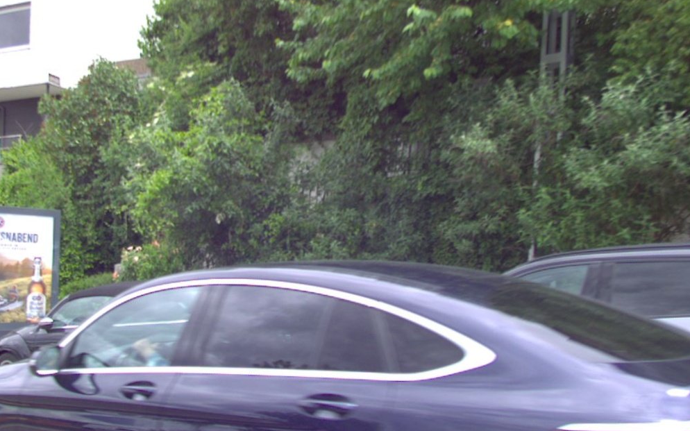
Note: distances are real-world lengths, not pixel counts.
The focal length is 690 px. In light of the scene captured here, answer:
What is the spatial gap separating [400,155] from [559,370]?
8016mm

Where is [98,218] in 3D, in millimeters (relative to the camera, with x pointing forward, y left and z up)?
(15292, 5641, -27)

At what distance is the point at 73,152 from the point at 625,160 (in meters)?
12.1

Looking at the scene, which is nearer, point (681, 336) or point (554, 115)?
point (681, 336)

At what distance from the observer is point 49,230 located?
1075 centimetres

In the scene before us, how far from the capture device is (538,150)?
924cm

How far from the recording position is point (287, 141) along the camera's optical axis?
33.5 ft

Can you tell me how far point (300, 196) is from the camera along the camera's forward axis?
33.2ft

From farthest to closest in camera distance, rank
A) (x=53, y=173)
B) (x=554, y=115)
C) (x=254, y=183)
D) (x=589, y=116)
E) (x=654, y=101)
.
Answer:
(x=53, y=173) > (x=254, y=183) > (x=589, y=116) > (x=554, y=115) > (x=654, y=101)

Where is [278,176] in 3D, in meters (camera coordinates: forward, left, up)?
(10.01, 0.98, 0.54)

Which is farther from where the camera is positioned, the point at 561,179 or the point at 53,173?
the point at 53,173

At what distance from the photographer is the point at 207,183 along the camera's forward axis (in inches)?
369

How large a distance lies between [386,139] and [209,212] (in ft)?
10.4

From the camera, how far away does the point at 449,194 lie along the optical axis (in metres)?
10.6

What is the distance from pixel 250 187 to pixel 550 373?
7.06m

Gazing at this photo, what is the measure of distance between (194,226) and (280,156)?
1.60 m

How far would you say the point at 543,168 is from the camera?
28.9ft

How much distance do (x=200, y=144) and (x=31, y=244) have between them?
3.51 metres

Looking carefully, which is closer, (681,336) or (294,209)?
(681,336)

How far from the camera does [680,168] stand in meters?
7.20

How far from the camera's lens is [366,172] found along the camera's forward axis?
396 inches

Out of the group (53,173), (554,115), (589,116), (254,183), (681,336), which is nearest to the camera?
(681,336)

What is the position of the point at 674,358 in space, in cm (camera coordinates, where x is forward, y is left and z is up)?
(192, -83, -36)
